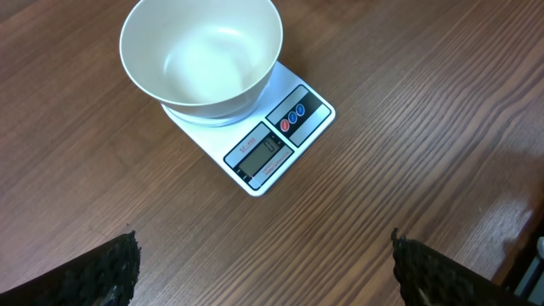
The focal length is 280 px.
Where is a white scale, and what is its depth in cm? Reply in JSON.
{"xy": [256, 139], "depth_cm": 33.1}
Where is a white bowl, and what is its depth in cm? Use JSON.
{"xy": [201, 45], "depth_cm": 34.6}
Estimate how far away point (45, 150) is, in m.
0.35
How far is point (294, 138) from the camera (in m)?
0.34
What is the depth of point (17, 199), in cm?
33.0
